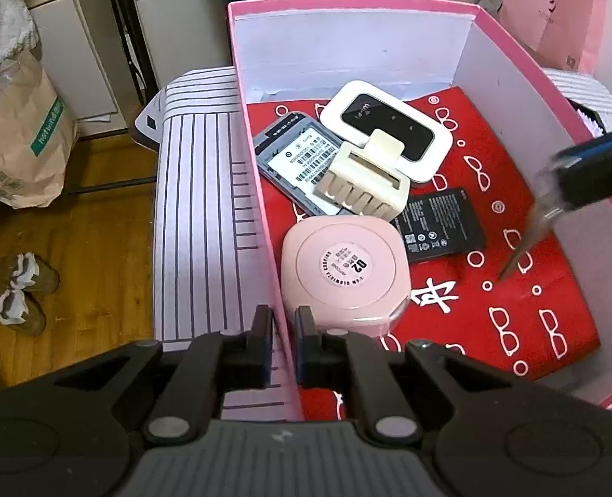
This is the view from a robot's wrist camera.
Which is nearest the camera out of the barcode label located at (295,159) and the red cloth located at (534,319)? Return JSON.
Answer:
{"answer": "red cloth"}
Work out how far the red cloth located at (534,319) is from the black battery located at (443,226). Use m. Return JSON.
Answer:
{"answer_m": 0.090}
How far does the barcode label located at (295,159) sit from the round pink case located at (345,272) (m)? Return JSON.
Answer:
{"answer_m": 0.100}
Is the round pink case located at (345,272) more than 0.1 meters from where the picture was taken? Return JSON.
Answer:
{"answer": true}
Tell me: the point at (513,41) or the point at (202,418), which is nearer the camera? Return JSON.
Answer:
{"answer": "point at (202,418)"}
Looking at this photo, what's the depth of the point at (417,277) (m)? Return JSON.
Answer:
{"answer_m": 0.242}
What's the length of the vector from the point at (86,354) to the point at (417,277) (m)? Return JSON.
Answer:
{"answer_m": 0.895}
